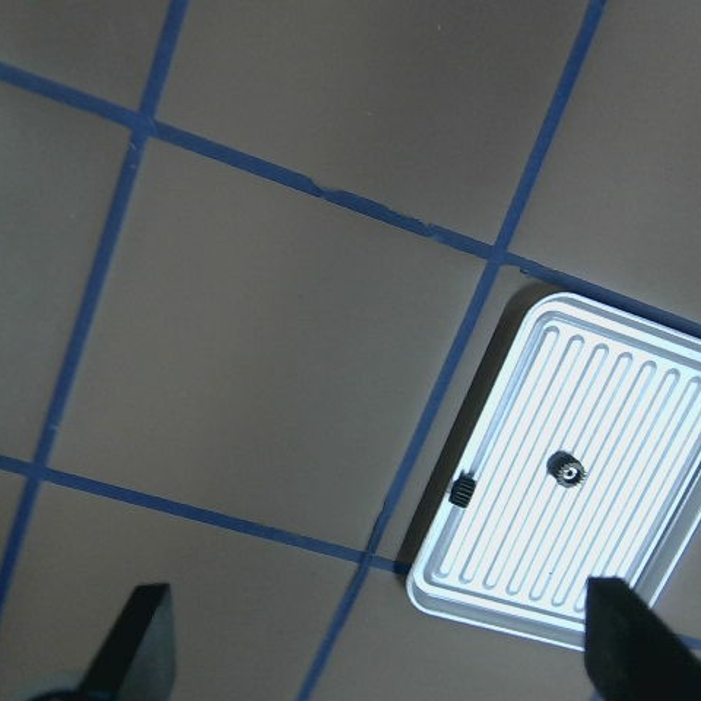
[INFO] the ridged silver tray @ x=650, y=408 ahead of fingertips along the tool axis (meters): 0.335
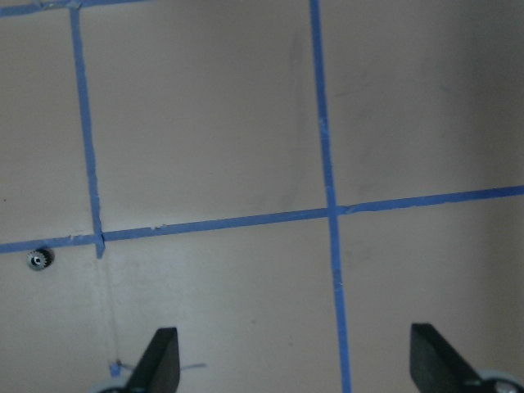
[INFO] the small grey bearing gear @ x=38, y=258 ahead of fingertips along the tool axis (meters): 0.230
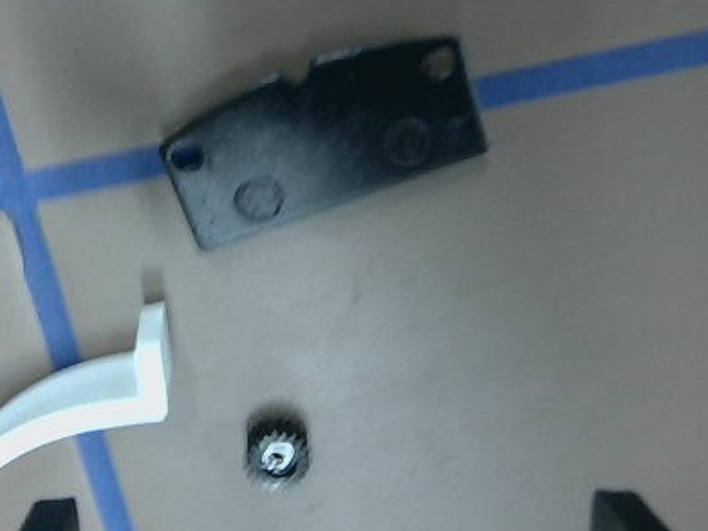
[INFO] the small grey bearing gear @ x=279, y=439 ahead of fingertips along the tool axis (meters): 0.110
